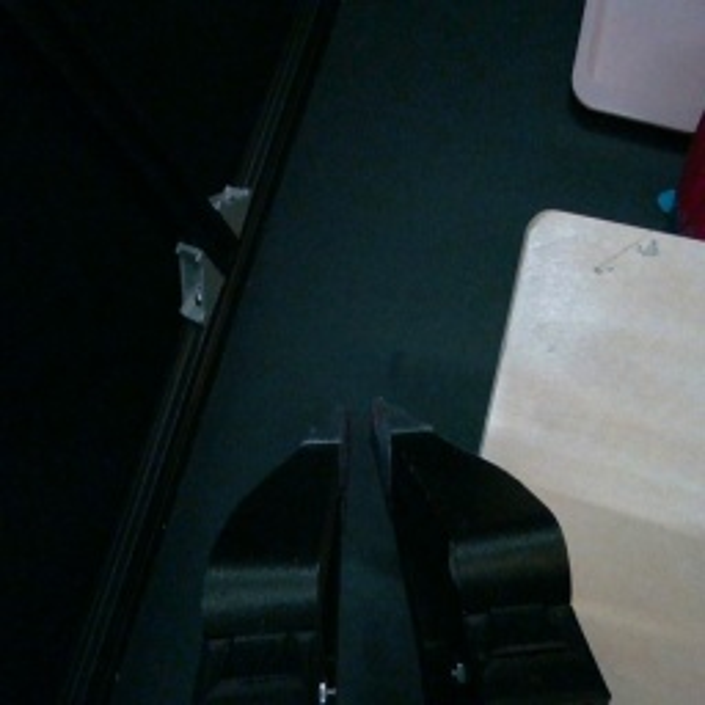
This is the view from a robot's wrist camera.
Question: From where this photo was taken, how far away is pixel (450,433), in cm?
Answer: 24.8 centimeters from the camera.

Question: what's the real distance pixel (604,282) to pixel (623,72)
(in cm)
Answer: It comes to 21.4 centimeters.

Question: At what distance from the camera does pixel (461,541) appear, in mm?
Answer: Depth: 73 millimeters.

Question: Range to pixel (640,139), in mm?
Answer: It's about 265 millimeters away.

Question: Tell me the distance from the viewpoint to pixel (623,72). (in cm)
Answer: 27.6 centimeters.

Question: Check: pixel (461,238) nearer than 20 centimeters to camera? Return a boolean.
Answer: false

